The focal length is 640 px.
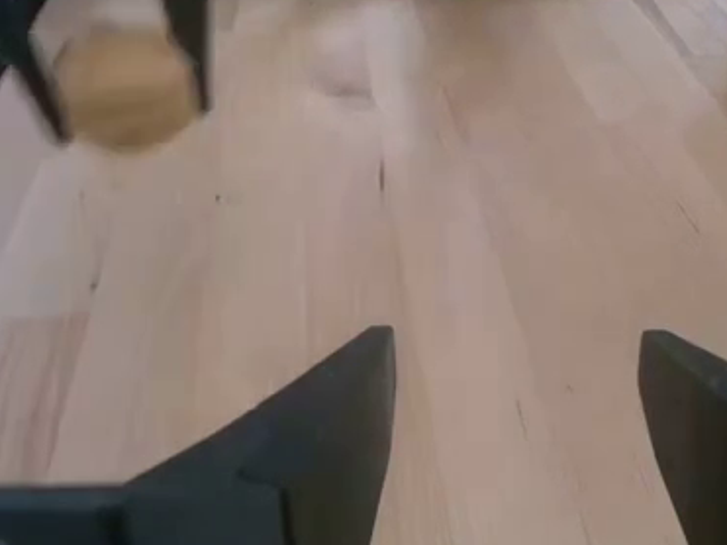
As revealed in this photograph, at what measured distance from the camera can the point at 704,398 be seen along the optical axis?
0.255 feet

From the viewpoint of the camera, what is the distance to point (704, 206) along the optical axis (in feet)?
1.108

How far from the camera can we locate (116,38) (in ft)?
0.724

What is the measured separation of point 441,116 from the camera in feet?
1.329

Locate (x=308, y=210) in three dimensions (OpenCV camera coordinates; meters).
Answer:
(-0.027, -0.033, 0.348)

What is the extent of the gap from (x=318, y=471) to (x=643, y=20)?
54.5 centimetres

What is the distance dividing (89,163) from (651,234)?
31.6cm

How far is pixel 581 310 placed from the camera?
29.2cm

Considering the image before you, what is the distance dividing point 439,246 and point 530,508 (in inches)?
5.54

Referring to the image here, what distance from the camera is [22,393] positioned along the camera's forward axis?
0.279 meters

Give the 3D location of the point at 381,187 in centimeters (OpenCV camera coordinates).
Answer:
(1.2, -4.8, 35.9)

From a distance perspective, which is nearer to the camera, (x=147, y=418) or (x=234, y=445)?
(x=234, y=445)

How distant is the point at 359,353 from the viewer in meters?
0.093

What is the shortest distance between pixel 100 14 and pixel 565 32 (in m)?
0.356

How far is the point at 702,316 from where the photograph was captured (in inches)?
11.28

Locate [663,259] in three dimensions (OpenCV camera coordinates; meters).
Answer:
(0.157, -0.007, 0.312)

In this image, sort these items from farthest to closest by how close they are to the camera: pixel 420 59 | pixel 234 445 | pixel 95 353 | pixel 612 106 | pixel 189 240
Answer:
pixel 420 59
pixel 612 106
pixel 189 240
pixel 95 353
pixel 234 445

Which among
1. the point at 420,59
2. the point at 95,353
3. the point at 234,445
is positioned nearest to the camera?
the point at 234,445

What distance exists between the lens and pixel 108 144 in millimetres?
229

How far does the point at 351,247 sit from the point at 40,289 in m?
0.144

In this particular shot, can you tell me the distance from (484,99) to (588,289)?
0.174 metres

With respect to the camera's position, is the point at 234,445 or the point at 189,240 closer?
the point at 234,445
